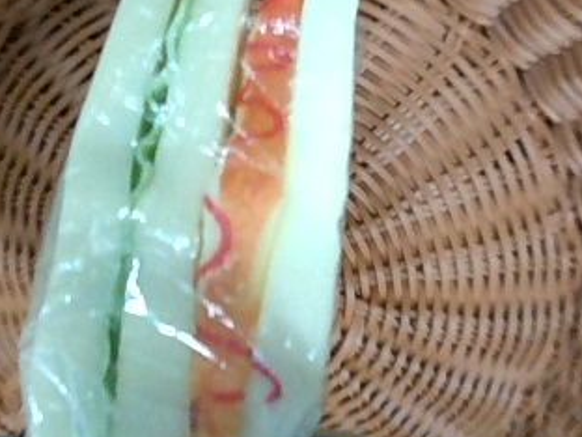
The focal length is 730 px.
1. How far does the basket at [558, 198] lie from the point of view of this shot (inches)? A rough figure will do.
9 in, roughly.
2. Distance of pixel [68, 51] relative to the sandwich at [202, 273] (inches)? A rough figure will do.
My estimate is 5 in.
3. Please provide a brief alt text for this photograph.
A sandwich in clear plastic wrap lies on a brown woven wicker surface.
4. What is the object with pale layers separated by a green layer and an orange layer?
A wrapped sandwich
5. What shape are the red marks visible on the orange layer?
Curved and squiggly
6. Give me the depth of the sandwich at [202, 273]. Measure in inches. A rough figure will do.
It's about 5 in away.
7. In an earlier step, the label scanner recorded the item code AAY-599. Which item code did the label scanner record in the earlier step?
The label scanner recorded the item code AAY-599.
